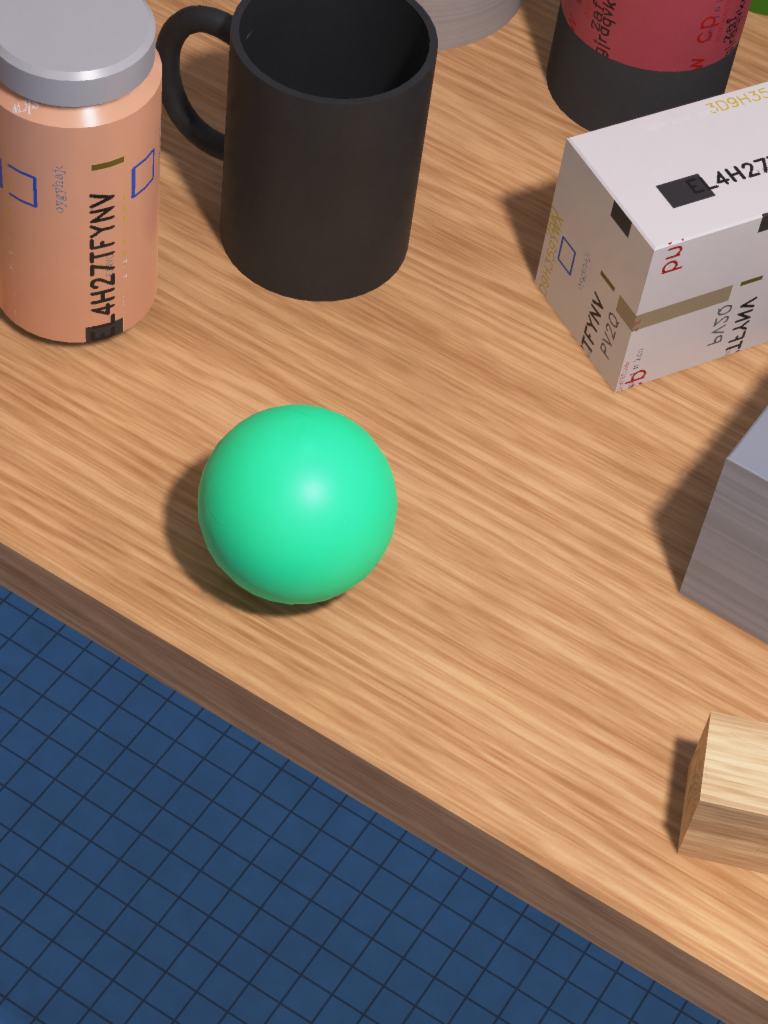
please estimate depth for the jar located at (79, 165)
Measure in inches. Format: JSON
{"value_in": 28.3}
please estimate depth for the ball located at (297, 504)
Measure in inches. Format: JSON
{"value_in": 26.8}
please estimate depth for the mug located at (307, 153)
Measure in inches. Format: JSON
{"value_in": 30.0}
